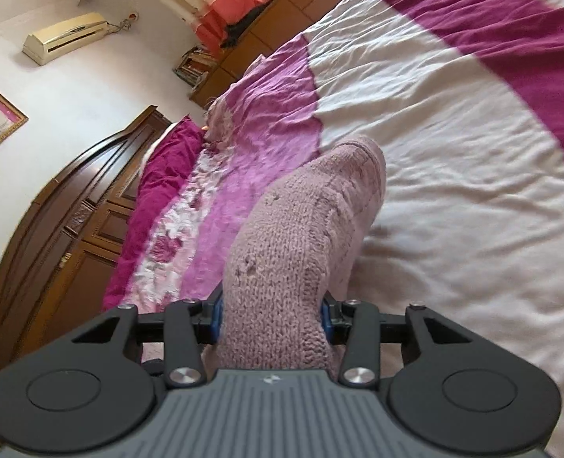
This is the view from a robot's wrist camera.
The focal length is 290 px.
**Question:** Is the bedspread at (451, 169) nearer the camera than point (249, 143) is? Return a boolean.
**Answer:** true

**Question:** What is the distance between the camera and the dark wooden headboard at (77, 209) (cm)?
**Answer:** 117.5 centimeters

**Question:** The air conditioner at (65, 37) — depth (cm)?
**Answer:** 135.0 centimeters

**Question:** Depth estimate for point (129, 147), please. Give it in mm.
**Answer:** 1585 millimeters

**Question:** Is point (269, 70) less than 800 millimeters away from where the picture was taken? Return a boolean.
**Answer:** false

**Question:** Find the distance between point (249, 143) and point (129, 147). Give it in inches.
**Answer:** 45.2 inches

